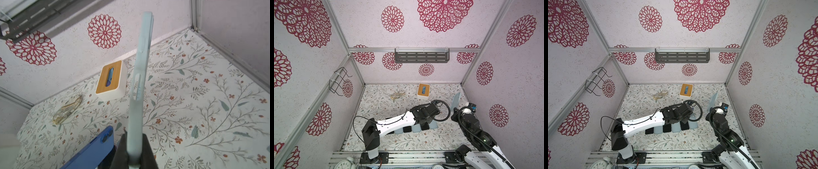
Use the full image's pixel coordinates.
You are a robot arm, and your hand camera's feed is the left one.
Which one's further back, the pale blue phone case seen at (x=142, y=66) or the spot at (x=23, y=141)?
spot at (x=23, y=141)
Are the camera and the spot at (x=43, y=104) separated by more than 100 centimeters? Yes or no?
No
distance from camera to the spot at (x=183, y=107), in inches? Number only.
14.4
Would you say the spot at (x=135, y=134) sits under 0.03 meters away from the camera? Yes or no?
No
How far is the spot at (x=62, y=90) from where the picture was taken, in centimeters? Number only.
77.1
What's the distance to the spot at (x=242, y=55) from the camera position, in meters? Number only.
0.410
